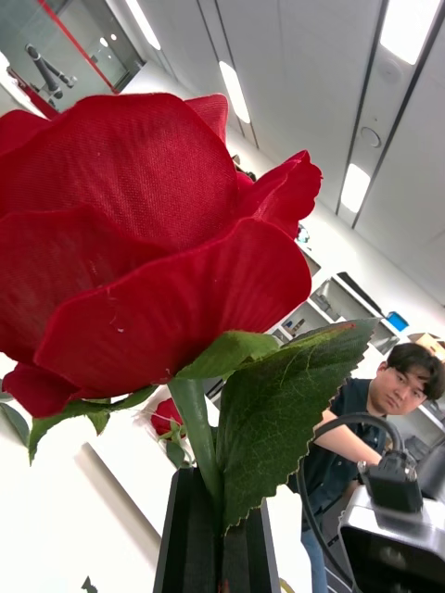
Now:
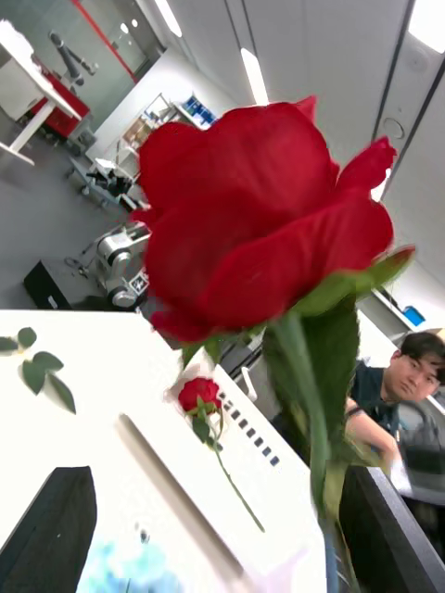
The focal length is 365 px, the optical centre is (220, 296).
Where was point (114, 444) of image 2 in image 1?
[74, 478]
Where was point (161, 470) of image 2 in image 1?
[128, 503]
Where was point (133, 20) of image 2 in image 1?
[113, 35]
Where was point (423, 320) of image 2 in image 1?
[406, 325]
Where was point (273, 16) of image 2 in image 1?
[249, 29]
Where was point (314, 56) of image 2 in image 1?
[291, 67]
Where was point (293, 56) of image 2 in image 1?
[270, 67]
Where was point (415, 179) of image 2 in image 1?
[394, 186]
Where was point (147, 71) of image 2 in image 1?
[127, 84]
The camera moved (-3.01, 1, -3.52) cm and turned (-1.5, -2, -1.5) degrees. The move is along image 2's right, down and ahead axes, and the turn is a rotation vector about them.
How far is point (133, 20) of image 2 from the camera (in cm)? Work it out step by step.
Match in image 1: (113, 35)
Lens distortion: too large to triangulate
Estimated depth ≈ 557.1 cm
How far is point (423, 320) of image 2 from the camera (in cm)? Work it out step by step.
Match in image 1: (406, 325)
Lens distortion: small
Corrected for the turn = (406, 325) rotated by (1.5, 2, 1.5) degrees = (421, 321)
Disparity in x = 421 − 423 = -2 px, too small to triangulate
Estimated depth ≈ 506.8 cm
